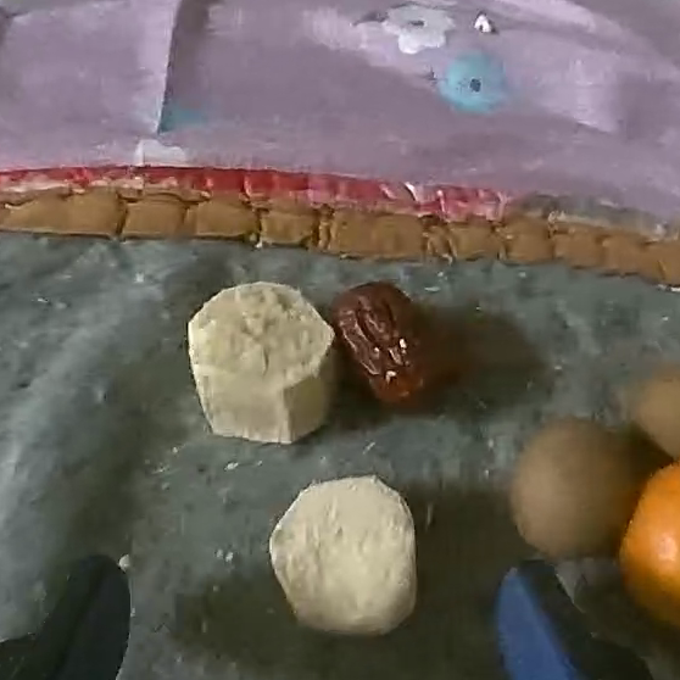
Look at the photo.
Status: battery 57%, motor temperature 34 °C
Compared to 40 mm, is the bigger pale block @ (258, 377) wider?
No

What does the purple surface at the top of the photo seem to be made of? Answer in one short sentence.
It seems to be made of fabric.

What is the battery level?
It's at 57%.

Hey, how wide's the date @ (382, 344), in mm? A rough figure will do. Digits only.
27

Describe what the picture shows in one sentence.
Two pale chunks, a wrinkled dark reddish-brown item, two brown round objects and an orange fruit sit on a grey-green surface in front of a gripper, with a purple flowered cloth behind them.

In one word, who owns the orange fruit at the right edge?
Unknown

